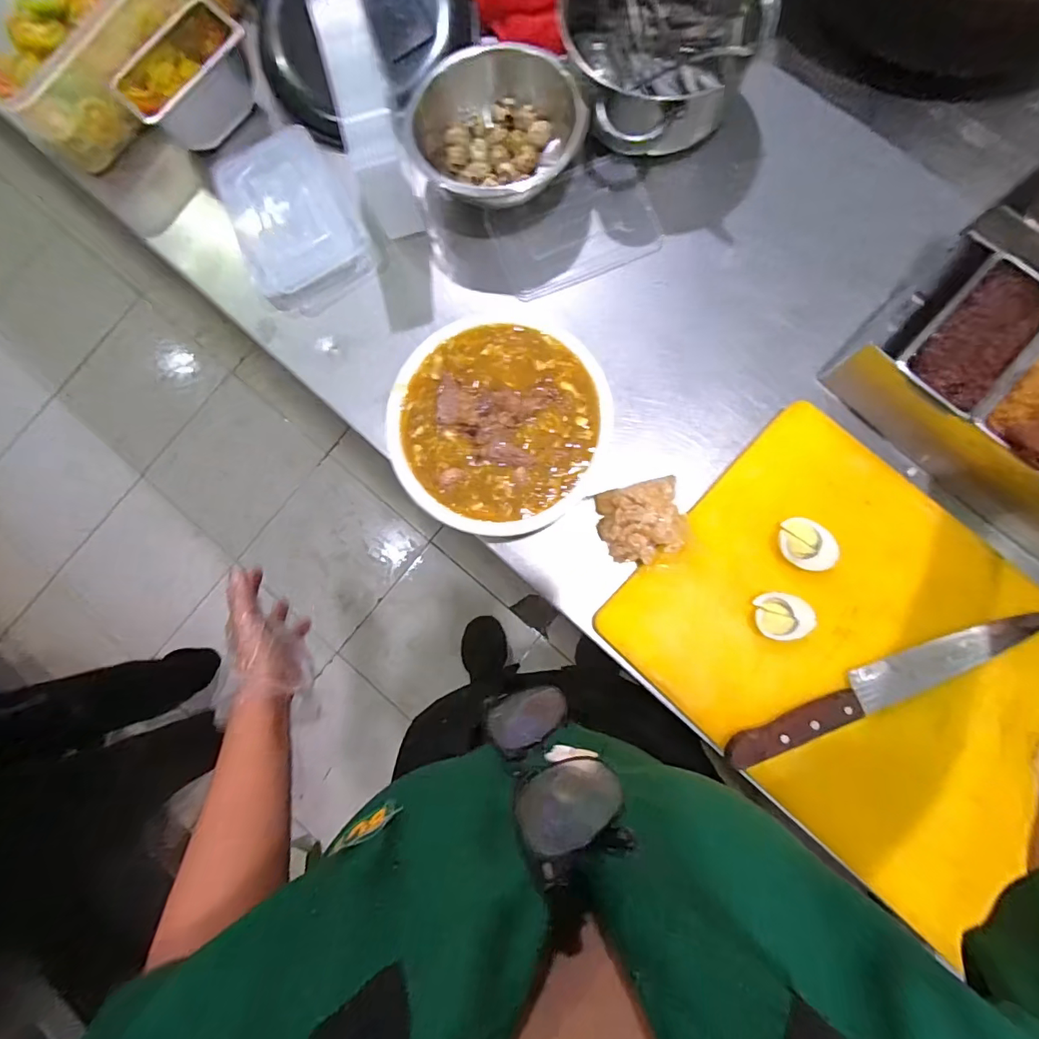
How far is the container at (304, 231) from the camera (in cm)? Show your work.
Edge pixels: (264, 137), (329, 304)
Real size ≈ 20.3 cm
Apparent size = √((329 − 264)² + (304 − 137)²) = 179 px
Focal length ≈ 500 px
Depth = focal length × real size ÷ apparent size = 500 × 20.3 ÷ 179 = 56.7 cm
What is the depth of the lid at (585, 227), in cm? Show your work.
Edge pixels: (493, 259), (650, 197)
Real size ≈ 18.3 cm
Apparent size = √((650 − 493)² + (259 − 197)²) = 169 px
Depth = focal length × real size ÷ apparent size = 500 × 18.3 ÷ 169 = 54.1 cm
